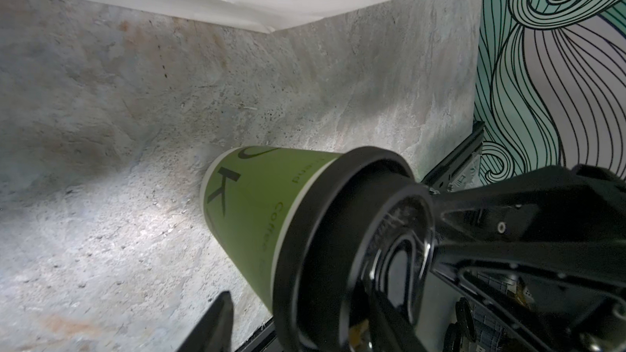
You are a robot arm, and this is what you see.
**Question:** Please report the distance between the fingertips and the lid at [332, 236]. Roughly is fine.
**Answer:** The separation between the fingertips and the lid at [332, 236] measures 3cm.

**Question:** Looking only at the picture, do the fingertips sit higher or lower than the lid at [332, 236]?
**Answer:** In the picture, the fingertips appear lower than the lid at [332, 236].

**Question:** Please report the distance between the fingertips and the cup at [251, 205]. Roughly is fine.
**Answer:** The separation between the fingertips and the cup at [251, 205] measures 4cm.

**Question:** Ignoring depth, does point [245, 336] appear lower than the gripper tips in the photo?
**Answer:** Yes.

